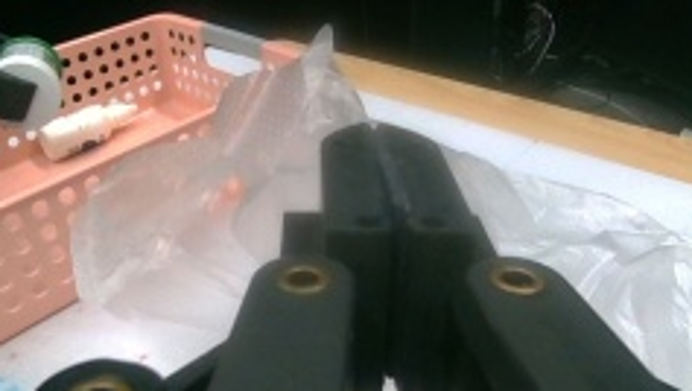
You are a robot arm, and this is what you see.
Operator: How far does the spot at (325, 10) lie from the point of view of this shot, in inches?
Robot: Roughly 60.6 in
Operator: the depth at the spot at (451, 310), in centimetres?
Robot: Roughly 8.0 cm
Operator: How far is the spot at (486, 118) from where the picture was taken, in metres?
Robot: Roughly 0.530 m
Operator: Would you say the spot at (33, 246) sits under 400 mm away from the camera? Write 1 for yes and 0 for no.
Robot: 1
